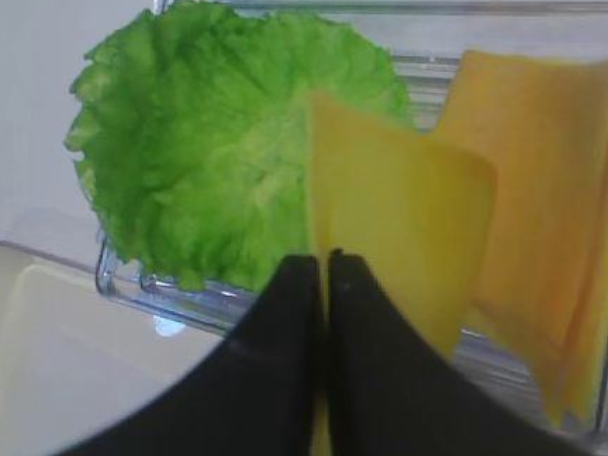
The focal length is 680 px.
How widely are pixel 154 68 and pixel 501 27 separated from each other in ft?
0.44

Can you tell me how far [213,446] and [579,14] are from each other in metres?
0.22

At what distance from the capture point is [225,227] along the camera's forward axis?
28.3cm

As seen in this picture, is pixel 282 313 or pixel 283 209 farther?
pixel 283 209

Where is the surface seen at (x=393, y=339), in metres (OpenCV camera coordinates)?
(0.011, 0.014, 0.088)

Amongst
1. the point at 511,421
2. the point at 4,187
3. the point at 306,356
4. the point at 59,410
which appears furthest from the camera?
the point at 4,187

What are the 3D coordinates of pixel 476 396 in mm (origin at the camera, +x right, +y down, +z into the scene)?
(18, 18, 75)

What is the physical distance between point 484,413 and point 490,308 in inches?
6.25

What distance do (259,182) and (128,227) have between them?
5.5cm

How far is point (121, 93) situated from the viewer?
26.1 cm

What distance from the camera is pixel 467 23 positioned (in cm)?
25.3

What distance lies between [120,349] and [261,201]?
13.2 cm

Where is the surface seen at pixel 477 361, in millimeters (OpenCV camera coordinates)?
(60, 46, 243)

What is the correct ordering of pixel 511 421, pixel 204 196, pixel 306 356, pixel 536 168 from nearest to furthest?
pixel 511 421, pixel 306 356, pixel 536 168, pixel 204 196

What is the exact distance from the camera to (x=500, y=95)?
0.24 m

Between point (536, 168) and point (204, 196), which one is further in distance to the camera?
point (204, 196)

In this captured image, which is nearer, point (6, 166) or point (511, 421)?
point (511, 421)

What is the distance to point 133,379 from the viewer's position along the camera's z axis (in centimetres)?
35.5

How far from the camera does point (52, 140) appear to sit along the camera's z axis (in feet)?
1.36

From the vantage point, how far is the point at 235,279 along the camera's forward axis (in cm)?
28.0

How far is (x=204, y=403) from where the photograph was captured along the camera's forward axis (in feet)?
0.24

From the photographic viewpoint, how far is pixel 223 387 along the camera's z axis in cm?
7.6

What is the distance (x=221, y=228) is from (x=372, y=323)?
19.4cm
